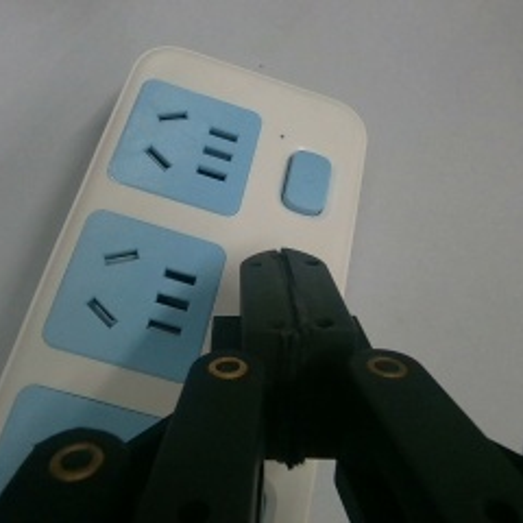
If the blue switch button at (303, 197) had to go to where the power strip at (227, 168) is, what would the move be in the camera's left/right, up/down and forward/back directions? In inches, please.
0.8 inches to the left, then 0.3 inches up, then 0.0 inches forward

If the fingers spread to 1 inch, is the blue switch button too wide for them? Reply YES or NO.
NO

